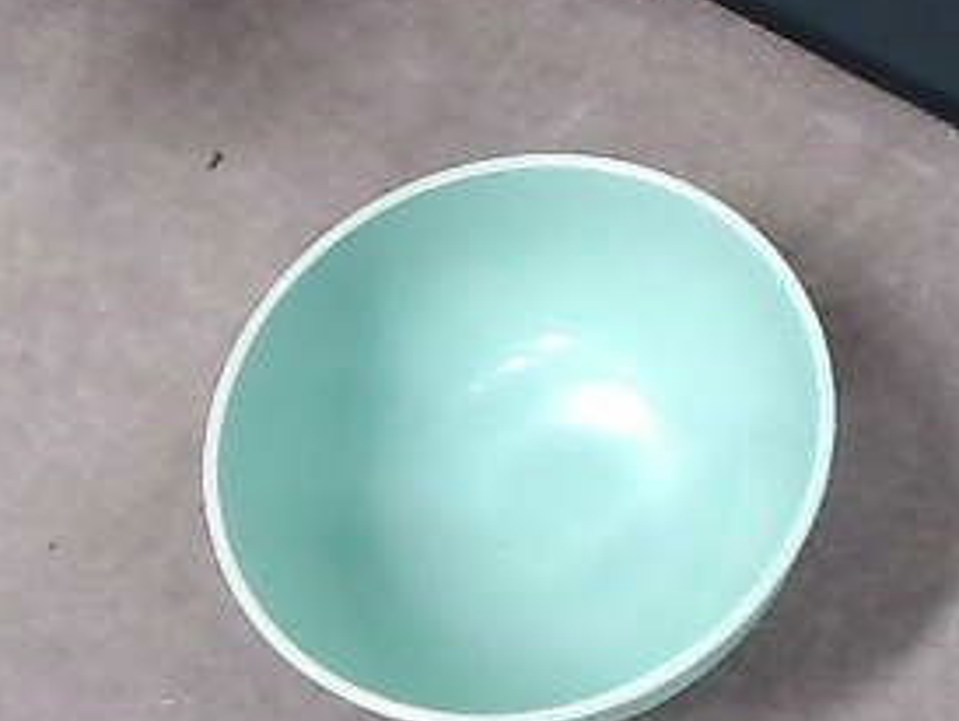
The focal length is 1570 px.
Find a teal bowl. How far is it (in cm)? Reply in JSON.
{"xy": [516, 477], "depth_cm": 34.7}
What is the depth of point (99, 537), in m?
0.38
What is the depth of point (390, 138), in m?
0.40
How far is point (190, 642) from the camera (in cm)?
36.0
